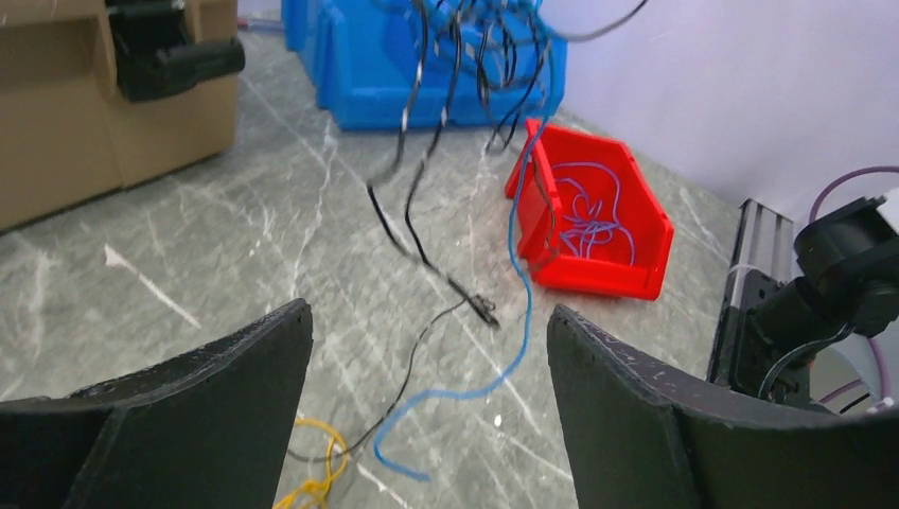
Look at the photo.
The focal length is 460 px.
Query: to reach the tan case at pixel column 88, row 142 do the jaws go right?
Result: no
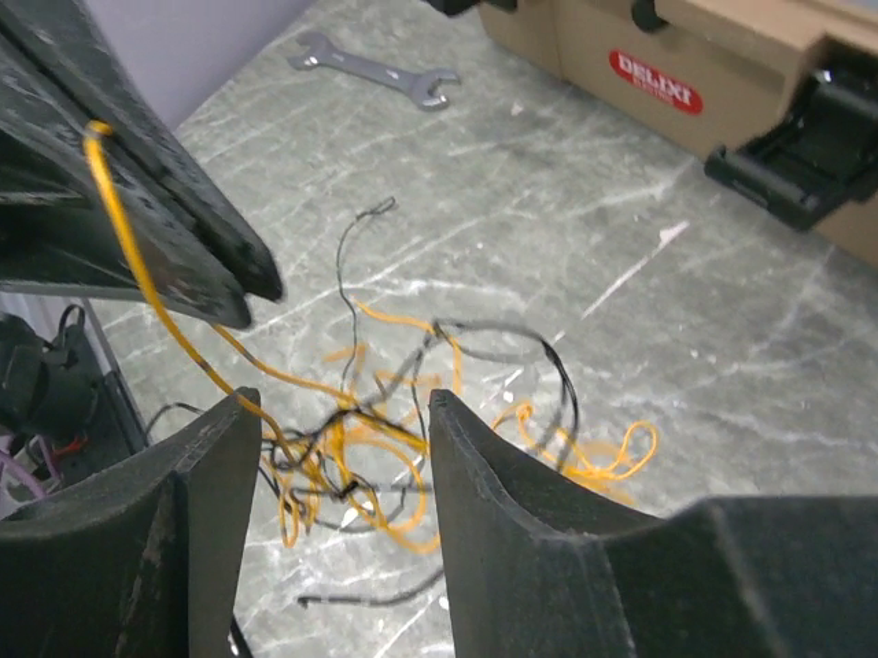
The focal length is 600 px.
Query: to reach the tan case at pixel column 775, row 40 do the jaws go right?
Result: yes
